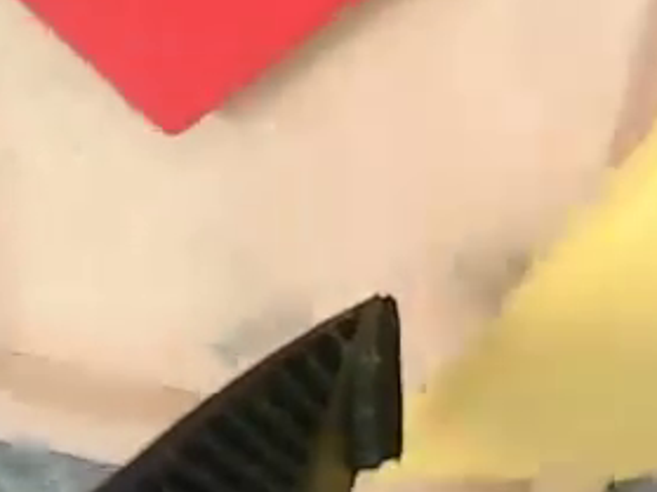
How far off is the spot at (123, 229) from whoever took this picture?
15.6 cm.
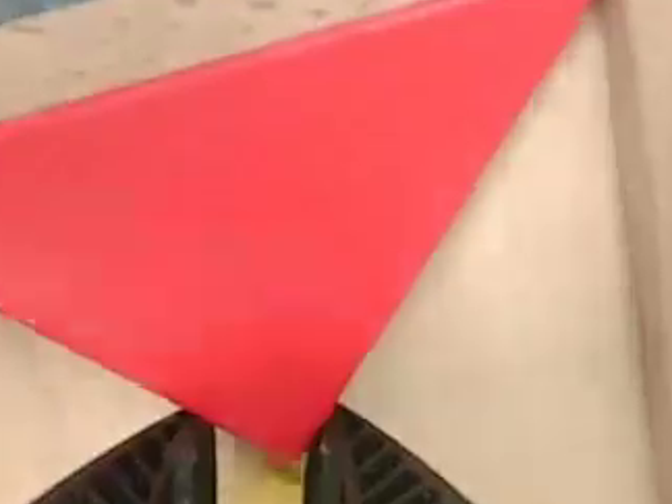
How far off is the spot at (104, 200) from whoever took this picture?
12.8 cm.
